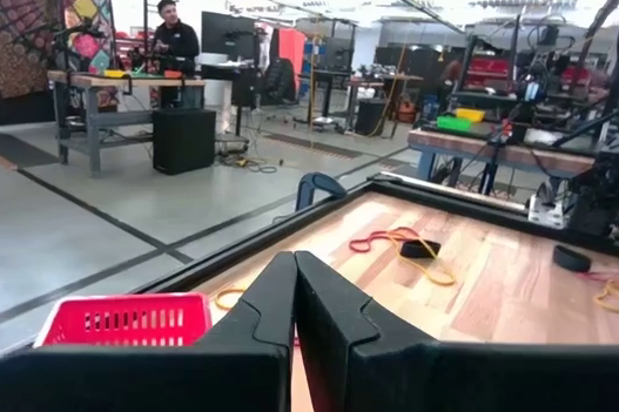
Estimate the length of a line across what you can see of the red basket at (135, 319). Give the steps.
Physical size ≈ 11.2 cm
Edges: (46, 320), (209, 319)
Size in pixels = √((209 − 46)² + (320 − 319)²) = 163 px
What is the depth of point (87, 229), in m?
2.454
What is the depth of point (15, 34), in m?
4.043
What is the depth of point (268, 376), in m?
0.035
